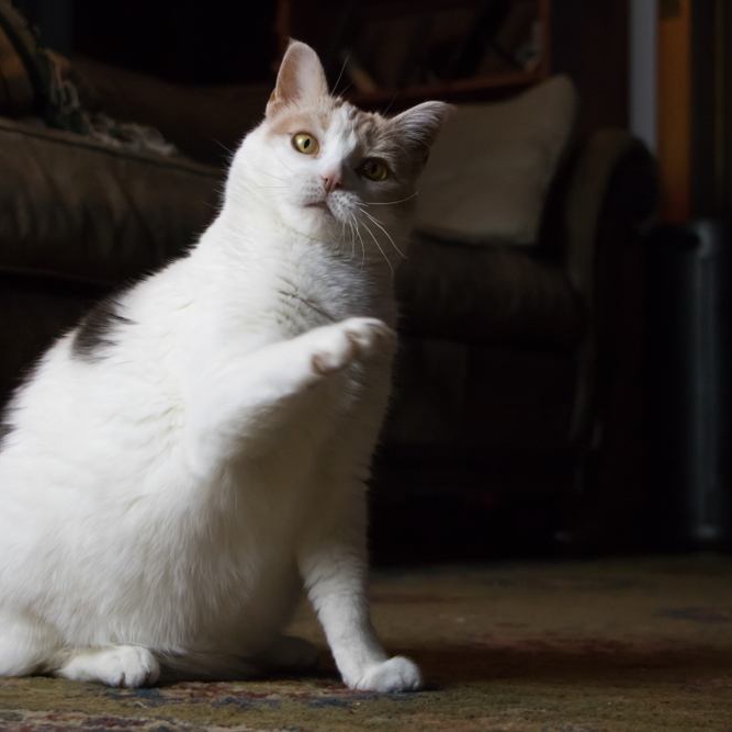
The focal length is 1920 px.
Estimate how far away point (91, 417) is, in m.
1.42
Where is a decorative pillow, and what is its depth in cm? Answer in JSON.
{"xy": [496, 166], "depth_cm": 269.6}
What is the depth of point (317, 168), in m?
1.44
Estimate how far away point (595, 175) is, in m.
2.65
